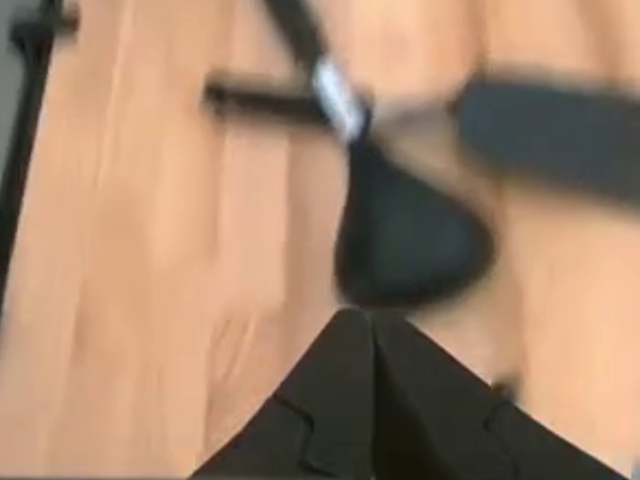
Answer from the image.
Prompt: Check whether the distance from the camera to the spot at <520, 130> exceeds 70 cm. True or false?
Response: false

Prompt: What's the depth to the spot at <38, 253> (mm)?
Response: 485 mm

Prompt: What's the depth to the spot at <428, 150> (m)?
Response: 0.462 m

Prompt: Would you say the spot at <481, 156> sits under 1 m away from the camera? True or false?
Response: true

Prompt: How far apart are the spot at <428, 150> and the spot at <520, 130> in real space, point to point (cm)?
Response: 6.0 cm

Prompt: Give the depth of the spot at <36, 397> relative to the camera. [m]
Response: 0.443 m

